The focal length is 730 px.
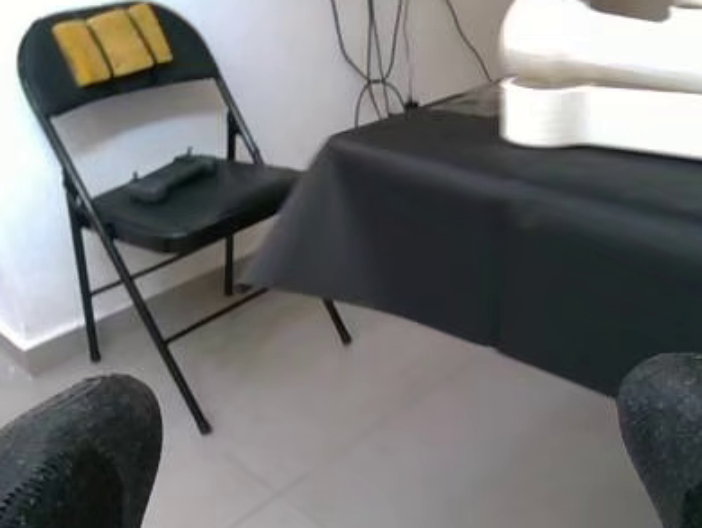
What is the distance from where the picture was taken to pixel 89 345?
5.061 feet

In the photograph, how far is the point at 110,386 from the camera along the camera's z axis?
87 millimetres

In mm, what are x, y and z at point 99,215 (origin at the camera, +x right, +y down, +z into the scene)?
(-478, -90, 1388)

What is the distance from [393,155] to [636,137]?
0.165 m

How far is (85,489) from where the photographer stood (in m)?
0.072

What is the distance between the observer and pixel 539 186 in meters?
0.468

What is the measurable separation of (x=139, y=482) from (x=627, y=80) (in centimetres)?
48.0

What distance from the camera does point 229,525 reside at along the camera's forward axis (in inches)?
41.78

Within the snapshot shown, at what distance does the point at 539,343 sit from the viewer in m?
0.489

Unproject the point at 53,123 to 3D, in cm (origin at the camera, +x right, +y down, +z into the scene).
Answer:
(-58.7, -27.4, 144.3)

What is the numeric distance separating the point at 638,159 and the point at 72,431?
481 mm

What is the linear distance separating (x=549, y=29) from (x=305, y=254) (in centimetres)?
24.3

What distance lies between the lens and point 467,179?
19.51 inches

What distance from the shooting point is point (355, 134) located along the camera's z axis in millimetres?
580

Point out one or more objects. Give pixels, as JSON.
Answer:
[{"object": "black cloth", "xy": [566, 251]}]
